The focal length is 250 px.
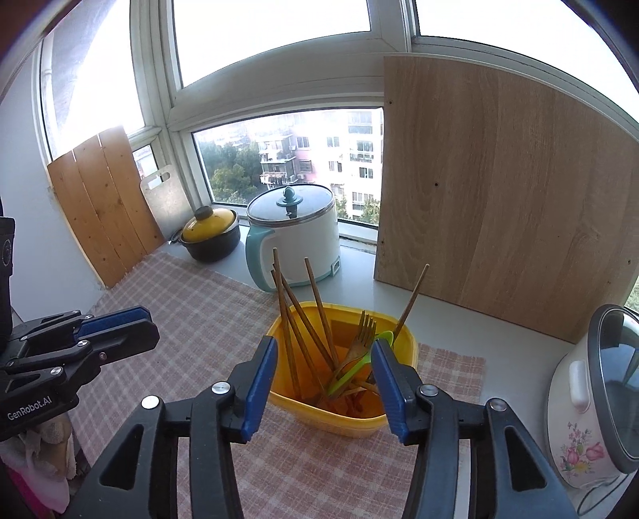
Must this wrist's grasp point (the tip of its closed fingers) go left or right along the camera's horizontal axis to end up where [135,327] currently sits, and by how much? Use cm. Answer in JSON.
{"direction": "left", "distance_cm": 10.8}

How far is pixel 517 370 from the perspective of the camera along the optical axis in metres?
0.29

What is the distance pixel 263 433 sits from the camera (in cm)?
27.9

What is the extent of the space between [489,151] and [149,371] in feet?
2.21

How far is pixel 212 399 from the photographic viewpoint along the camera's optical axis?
0.235ft

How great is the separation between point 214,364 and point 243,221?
1.569 ft

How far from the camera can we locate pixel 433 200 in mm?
342

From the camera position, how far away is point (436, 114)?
268 millimetres

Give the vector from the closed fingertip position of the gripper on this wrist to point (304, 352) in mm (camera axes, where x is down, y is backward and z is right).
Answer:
(45, -128, -19)

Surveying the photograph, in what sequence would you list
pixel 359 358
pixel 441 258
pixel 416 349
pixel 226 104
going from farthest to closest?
pixel 226 104 → pixel 441 258 → pixel 359 358 → pixel 416 349

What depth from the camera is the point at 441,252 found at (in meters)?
0.38

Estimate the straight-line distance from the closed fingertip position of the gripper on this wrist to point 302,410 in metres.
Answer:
0.09

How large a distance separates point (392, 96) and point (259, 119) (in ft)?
1.24

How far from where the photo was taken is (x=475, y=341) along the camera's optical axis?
0.35m

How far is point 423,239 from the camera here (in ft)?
1.26

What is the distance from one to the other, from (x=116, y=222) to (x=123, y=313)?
670 mm

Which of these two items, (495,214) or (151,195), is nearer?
(495,214)

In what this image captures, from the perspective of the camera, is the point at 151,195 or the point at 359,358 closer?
the point at 359,358

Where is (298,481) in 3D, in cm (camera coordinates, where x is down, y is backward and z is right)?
(25.4, -22.6, -2.8)

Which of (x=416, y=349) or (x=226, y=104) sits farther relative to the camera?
(x=226, y=104)

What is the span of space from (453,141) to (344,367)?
0.34 m

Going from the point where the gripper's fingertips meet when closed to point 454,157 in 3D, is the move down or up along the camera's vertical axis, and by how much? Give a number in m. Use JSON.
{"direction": "up", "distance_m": 0.210}

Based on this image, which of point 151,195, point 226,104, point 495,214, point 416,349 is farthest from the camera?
point 151,195

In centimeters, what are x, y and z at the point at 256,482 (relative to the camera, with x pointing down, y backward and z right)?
(26.3, -22.4, -8.3)

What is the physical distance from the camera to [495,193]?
0.917ft

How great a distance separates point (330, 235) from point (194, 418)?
1.334 ft

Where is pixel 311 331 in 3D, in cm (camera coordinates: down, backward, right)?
(5.8, -26.1, -1.1)
